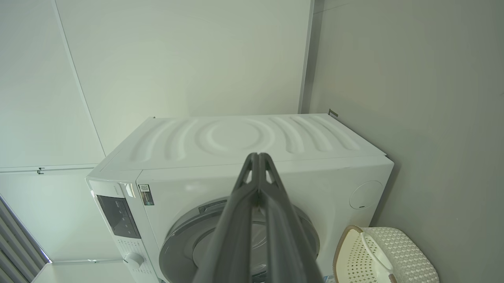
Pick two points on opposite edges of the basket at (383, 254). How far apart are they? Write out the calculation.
Actual size ≈ 26.6 cm
Edges: (334, 254), (423, 254)
Size in pixels = 423 - 334 = 89 px
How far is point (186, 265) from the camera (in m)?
0.57
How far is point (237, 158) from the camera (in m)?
0.55
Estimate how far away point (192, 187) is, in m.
0.48
